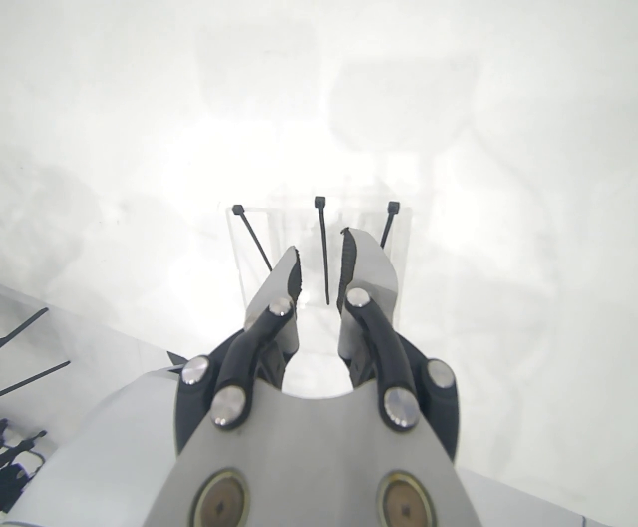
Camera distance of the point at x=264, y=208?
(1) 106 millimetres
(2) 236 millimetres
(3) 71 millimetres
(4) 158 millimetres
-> 4
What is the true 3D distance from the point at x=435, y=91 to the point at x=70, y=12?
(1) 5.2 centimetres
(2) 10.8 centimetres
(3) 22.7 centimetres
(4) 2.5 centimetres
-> 3
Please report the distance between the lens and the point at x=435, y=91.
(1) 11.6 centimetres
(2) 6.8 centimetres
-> 1
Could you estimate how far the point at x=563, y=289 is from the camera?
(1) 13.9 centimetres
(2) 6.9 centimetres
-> 1
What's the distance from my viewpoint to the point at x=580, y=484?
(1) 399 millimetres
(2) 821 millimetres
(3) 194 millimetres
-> 3
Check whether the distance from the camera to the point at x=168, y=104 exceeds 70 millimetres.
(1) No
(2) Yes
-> 2
